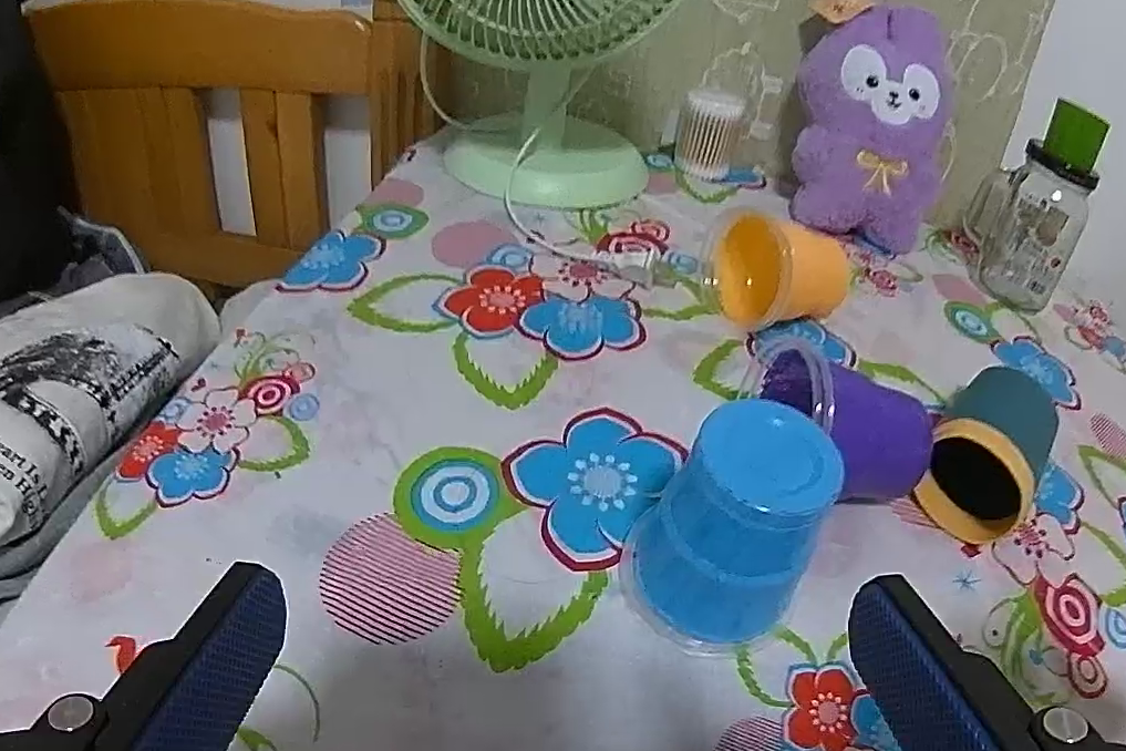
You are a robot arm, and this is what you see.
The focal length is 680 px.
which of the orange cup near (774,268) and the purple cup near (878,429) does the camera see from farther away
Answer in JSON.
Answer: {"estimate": "orange cup"}
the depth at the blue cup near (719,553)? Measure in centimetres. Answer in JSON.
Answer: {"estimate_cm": 22.0}
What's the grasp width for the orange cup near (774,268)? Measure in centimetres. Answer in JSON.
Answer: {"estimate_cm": 6.3}
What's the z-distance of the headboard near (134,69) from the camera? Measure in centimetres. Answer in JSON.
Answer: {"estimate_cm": 62.2}
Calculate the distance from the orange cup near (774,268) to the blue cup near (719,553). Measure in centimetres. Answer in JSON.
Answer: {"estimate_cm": 22.0}
